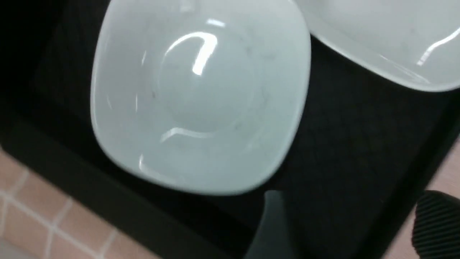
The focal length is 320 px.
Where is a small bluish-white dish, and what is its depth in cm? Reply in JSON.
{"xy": [201, 97], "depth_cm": 21.5}
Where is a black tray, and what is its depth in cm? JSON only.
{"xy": [359, 144], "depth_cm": 20.6}
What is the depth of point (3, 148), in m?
0.211
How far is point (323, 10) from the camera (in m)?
0.199
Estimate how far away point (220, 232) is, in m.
0.206
